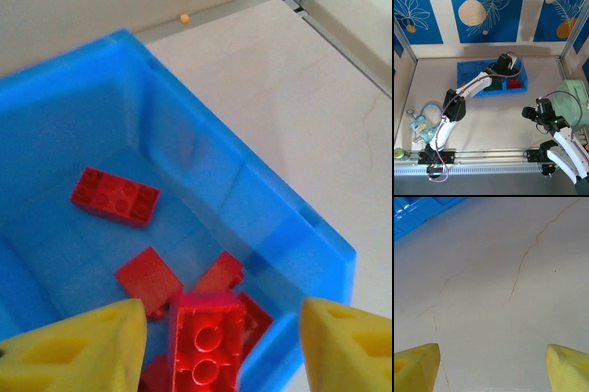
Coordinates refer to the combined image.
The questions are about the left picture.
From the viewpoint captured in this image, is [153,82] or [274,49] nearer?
[153,82]

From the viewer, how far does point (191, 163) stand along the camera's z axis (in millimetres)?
235

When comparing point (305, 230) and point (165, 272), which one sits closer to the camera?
point (305, 230)

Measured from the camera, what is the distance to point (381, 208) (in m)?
0.317

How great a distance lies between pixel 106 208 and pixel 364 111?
0.320 meters

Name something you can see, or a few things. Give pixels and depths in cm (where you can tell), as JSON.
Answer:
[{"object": "tray wall", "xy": [314, 245], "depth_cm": 17.8}, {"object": "red brick", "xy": [204, 352]}]

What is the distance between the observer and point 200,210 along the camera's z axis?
268mm

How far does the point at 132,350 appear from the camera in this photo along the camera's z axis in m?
0.084

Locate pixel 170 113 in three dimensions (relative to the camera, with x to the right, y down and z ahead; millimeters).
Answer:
(-17, -56, 219)

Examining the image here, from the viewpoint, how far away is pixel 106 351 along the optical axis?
6.7 cm

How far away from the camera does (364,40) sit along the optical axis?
472mm

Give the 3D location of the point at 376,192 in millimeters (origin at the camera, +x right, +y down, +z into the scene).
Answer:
(191, -4, 325)

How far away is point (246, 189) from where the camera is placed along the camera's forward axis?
20.0cm

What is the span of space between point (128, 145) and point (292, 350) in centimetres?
21.4

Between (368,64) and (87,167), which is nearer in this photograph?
(87,167)

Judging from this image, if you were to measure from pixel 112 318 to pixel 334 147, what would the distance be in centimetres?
32.6

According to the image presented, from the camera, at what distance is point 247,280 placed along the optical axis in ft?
0.866

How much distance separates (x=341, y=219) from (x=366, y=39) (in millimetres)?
330
